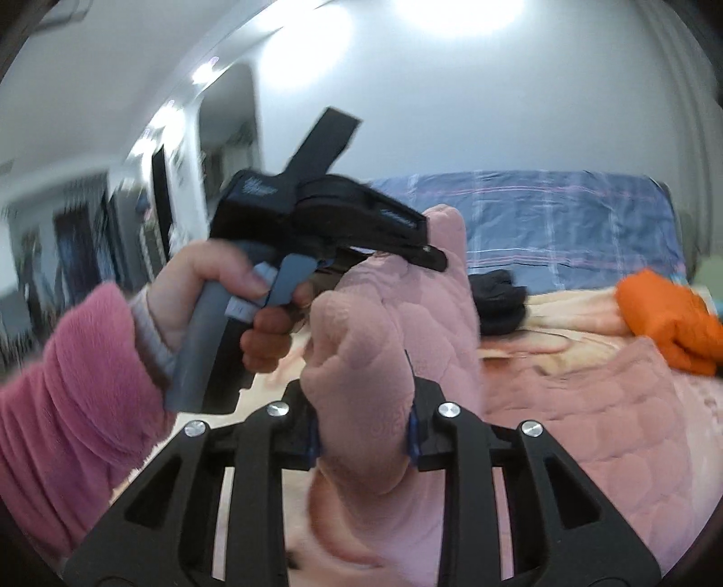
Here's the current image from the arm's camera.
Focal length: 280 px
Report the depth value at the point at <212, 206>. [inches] 127.2
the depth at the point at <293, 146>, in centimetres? 169.4
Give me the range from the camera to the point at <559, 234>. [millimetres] 854
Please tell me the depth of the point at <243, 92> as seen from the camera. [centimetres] 231.4
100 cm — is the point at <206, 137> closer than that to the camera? no
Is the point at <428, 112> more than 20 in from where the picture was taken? yes
